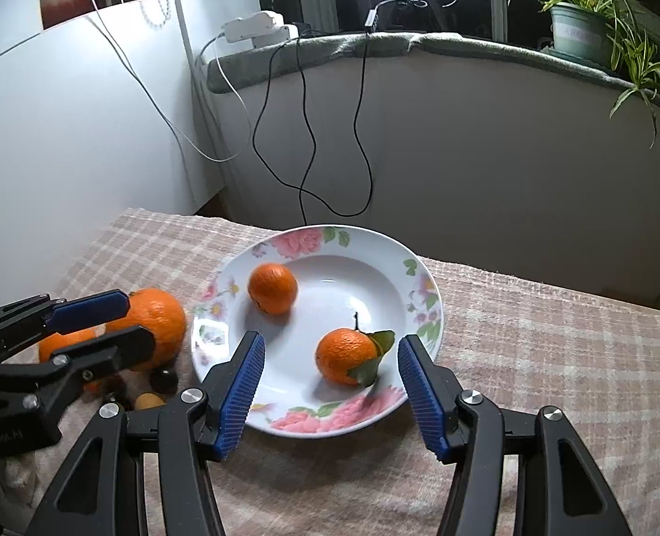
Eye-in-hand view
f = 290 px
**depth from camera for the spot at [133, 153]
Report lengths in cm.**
The camera is 44.0cm from the spot at [133, 153].

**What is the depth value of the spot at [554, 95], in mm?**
Roughly 289mm from the viewpoint.

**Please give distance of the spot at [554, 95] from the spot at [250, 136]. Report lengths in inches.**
22.9in

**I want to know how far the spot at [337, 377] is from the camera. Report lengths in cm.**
16.9cm or so.

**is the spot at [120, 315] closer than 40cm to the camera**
Yes

